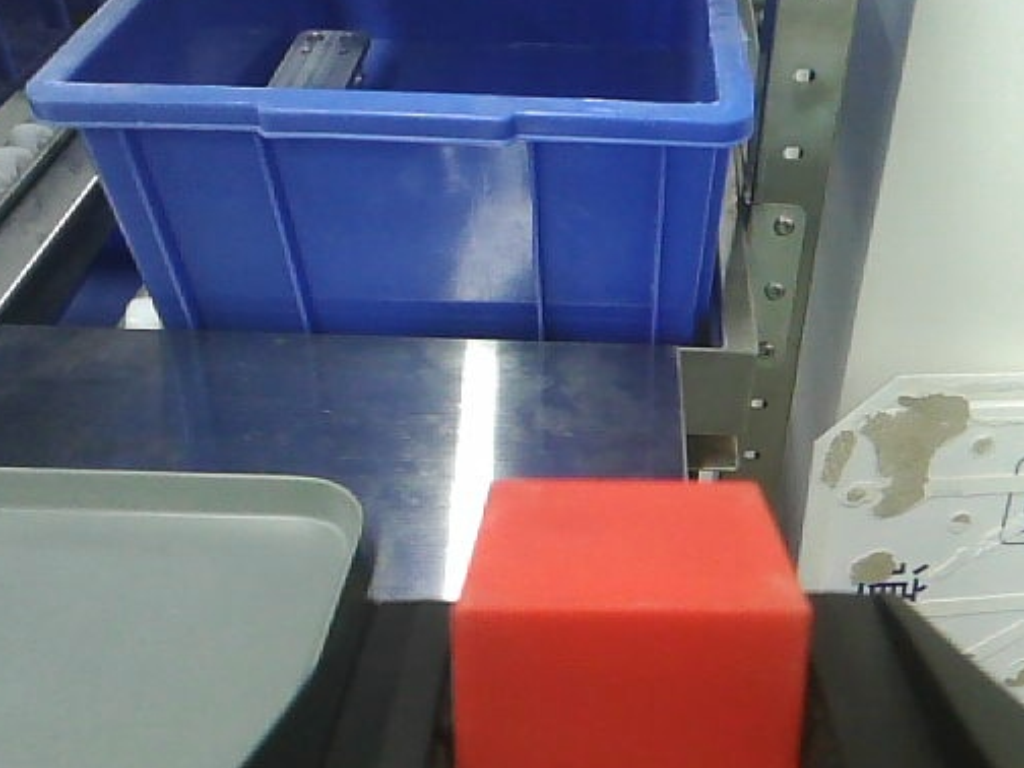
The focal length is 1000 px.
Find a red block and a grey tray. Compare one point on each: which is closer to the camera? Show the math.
Red block: pixel (632, 614), depth ≈ 8.6 cm
Grey tray: pixel (155, 610), depth ≈ 38.6 cm
Depths: 8.6 < 38.6
Closer to the camera: red block
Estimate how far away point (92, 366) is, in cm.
52.4
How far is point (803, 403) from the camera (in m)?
0.913
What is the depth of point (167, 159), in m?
0.503
